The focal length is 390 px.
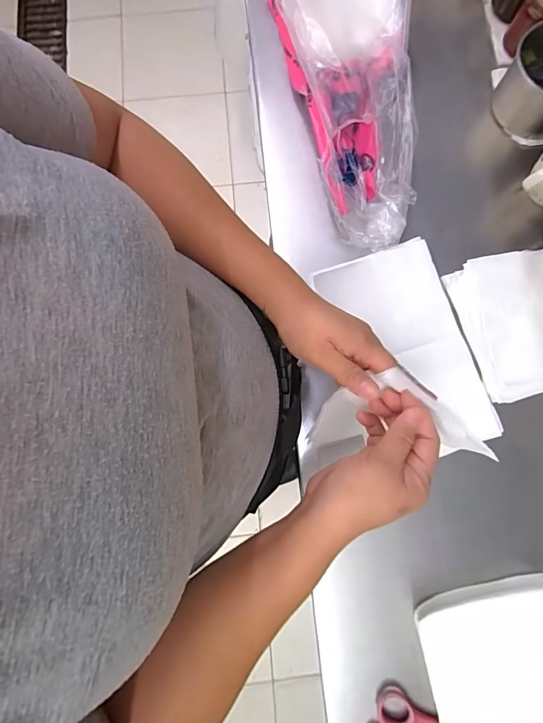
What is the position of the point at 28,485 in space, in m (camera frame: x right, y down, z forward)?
(-0.087, 0.042, 0.158)

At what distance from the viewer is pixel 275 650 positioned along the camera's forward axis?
136.5 cm

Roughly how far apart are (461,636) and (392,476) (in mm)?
268

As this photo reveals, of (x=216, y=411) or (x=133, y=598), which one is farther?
(x=216, y=411)

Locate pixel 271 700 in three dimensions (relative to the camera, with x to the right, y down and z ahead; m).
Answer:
(0.011, 0.974, 1.301)

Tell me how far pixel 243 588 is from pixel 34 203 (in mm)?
281

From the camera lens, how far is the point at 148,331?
19.4cm

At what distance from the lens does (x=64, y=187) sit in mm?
174

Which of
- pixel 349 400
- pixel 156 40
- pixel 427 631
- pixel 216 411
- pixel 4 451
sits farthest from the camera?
pixel 156 40

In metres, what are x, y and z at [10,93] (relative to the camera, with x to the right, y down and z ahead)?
(-0.136, -0.143, 0.201)

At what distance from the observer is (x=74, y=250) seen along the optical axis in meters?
0.173

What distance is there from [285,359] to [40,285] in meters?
0.232

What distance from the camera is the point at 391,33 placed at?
44.9 centimetres

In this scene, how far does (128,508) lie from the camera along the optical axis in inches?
7.07

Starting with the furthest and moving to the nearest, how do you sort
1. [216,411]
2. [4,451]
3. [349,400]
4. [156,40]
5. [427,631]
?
[156,40] > [427,631] > [349,400] > [216,411] > [4,451]

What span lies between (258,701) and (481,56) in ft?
5.609

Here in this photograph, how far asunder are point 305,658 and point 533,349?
50.66 inches

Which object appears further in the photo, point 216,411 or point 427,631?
point 427,631

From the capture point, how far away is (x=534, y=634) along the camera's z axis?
0.418 metres

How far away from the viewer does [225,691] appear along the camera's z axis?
0.310m

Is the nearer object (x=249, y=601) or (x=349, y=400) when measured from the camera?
(x=249, y=601)

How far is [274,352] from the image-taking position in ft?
1.160
